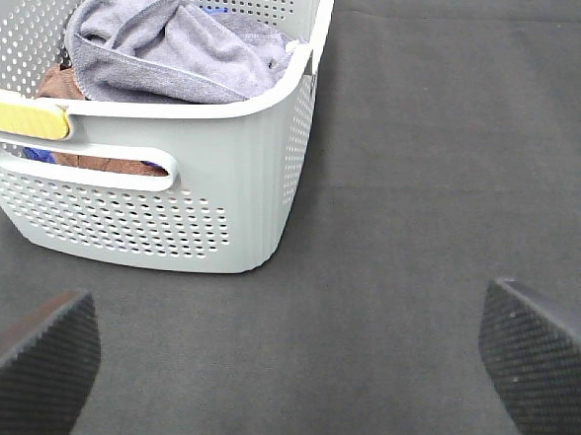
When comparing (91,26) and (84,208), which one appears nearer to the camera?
(84,208)

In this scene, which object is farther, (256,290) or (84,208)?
(256,290)

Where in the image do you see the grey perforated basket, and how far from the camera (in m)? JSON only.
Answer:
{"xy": [169, 213], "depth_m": 0.329}

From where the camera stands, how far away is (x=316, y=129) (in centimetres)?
52.4

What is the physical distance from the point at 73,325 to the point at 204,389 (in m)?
0.269

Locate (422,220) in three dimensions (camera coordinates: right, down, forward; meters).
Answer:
(0.122, 0.003, 0.454)

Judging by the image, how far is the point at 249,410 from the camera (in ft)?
1.147

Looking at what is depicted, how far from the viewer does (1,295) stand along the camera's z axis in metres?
0.397

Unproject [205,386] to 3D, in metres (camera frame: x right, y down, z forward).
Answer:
(-0.061, 0.121, 0.359)

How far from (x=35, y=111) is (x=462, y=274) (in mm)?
342

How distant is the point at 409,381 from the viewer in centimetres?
36.5

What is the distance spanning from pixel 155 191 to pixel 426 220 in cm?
25.6

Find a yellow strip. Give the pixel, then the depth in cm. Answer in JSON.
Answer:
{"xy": [23, 117], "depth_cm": 25.3}

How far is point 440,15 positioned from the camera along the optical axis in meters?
0.671

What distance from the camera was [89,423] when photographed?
342mm

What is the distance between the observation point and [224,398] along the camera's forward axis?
0.354 m

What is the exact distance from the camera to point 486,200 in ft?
1.540

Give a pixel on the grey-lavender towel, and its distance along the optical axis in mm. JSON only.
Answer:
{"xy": [169, 50], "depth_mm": 504}

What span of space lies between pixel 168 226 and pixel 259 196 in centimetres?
7.2
